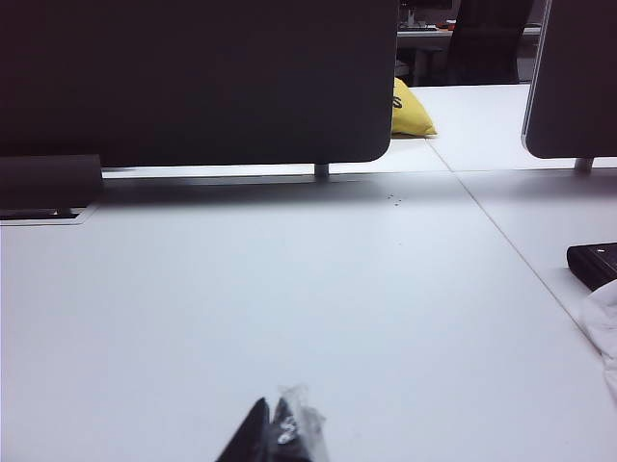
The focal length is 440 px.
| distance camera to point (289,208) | 570 mm. |
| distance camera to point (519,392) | 296 mm. |
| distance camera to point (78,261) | 460 mm. |
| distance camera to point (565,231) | 498 mm. |
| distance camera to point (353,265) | 443 mm. |
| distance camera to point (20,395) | 302 mm. |
